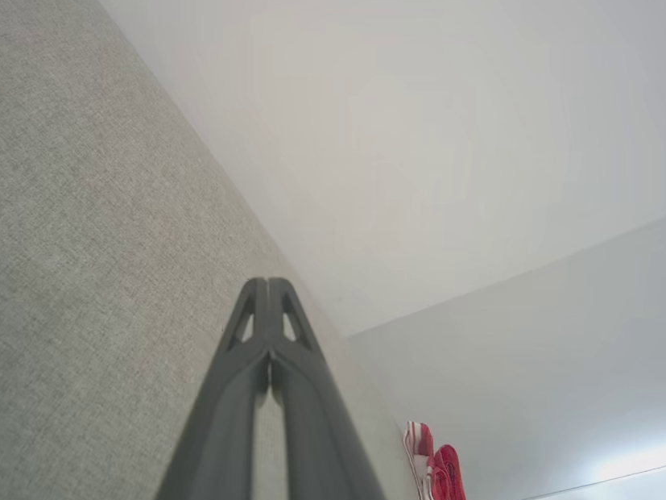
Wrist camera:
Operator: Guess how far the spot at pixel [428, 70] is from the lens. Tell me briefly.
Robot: 56.4 cm from the camera.
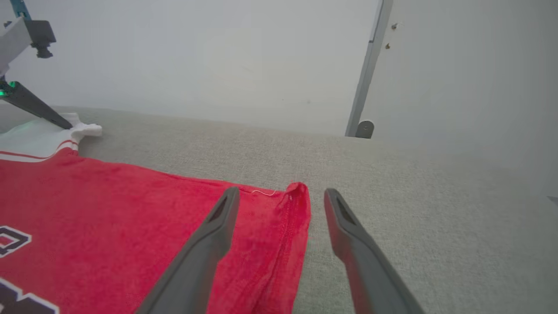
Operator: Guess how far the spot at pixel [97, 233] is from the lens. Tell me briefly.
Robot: 16.9 cm from the camera.
